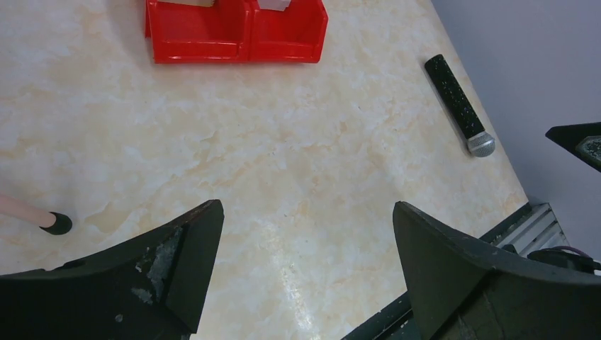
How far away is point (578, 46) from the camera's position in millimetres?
597

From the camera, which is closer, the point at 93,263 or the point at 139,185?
the point at 93,263

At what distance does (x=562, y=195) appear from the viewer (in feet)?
2.27

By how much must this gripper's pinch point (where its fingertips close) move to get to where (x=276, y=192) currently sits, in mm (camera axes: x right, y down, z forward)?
(-39, 11, 268)

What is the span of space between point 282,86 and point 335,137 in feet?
0.38

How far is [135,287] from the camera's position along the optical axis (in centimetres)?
7.5

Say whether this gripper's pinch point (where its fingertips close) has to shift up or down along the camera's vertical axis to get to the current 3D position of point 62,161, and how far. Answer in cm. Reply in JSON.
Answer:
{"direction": "up", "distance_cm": 2.9}

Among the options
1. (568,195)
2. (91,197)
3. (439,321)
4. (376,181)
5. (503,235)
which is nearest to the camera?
(439,321)

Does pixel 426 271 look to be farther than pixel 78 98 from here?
No

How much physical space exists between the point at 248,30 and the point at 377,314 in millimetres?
429

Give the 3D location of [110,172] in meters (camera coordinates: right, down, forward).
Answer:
(-0.214, 0.003, 0.334)

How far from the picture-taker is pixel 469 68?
772 mm

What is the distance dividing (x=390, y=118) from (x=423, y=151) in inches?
3.63

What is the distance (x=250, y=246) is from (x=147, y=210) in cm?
12.6

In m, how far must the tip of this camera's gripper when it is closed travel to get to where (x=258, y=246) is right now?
0.26

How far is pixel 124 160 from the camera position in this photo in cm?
34.4

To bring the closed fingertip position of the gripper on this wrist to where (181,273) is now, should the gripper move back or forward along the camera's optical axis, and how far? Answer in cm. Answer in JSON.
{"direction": "back", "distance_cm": 4.7}

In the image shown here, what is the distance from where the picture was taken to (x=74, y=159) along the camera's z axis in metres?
0.32

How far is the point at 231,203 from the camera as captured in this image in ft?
1.26

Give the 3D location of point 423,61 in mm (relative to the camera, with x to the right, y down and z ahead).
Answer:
(258, -238, 666)

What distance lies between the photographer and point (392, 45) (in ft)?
2.07

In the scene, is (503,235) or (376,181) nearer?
(376,181)

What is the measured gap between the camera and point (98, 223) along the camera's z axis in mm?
315

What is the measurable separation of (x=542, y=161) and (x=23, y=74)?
936 mm

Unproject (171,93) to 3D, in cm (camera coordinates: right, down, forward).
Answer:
(-17.2, -9.8, 39.1)

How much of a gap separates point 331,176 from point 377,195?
0.09 meters

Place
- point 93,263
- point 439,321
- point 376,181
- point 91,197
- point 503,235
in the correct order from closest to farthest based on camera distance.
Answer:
point 93,263 < point 439,321 < point 91,197 < point 376,181 < point 503,235
